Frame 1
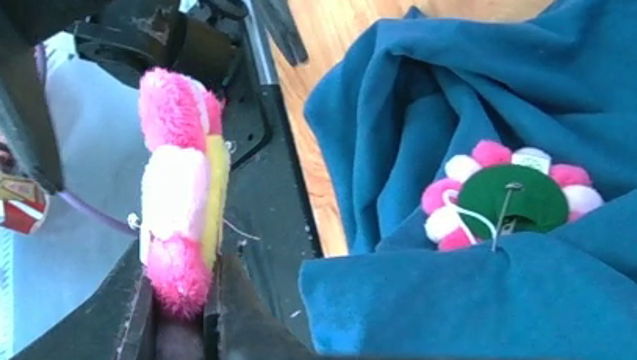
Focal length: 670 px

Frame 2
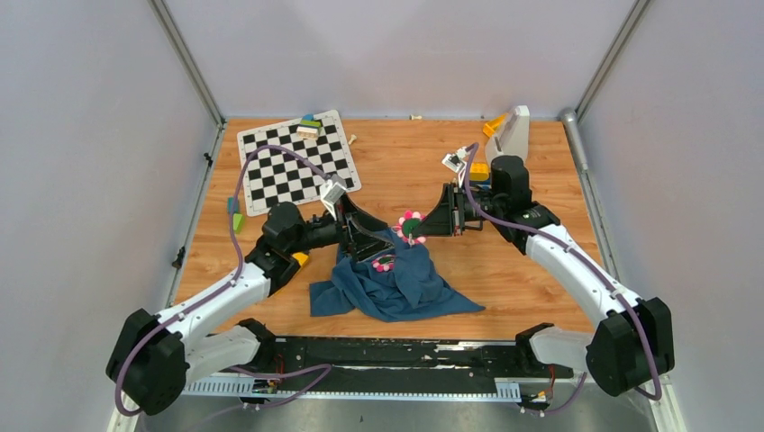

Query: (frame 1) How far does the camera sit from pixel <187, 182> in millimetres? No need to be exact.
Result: 110 millimetres.
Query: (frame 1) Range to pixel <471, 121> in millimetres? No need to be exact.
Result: 316 millimetres.
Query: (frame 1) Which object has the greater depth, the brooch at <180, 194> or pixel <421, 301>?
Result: Pixel <421, 301>.
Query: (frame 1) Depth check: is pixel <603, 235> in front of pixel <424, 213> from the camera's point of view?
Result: Yes.
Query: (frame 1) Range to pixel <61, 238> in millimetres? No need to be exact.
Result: 730 millimetres.
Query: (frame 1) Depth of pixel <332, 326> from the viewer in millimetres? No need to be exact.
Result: 252 millimetres.
